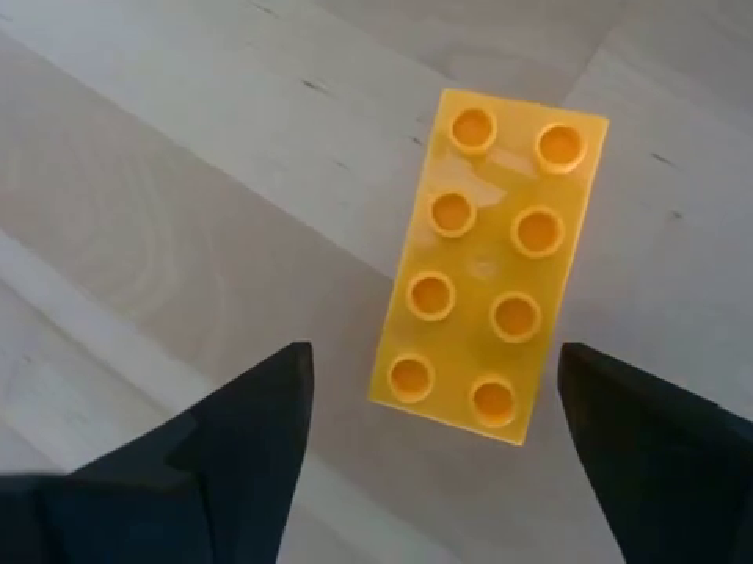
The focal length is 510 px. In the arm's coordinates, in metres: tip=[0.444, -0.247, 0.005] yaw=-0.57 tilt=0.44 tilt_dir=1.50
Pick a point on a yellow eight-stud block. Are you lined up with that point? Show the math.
Yellow eight-stud block: at (491, 268)
Where the gripper would land: (433, 367)
Gap right in the image ≈ 0.013 m
Gap up in the image ≈ 0.020 m
Image right, in the arm's axes = (cos(yaw), sin(yaw)) = (cos(-0.57), sin(-0.57)) = (0.842, -0.540)
Image up, in the arm's axes = (-sin(yaw), cos(yaw)) = (0.540, 0.842)
Move = gap right × image right + gap up × image up = 0.013 × (0.842, -0.540) + 0.020 × (0.540, 0.842) = (0.022, 0.010) m
Goal = tip + move = (0.444, -0.247) + (0.022, 0.010) = (0.466, -0.237) m
Length of the move = √(0.022² + 0.010²) = 0.024 m
Lined up (within 0.02 m)? 0.024 ≥ 0.02, so no
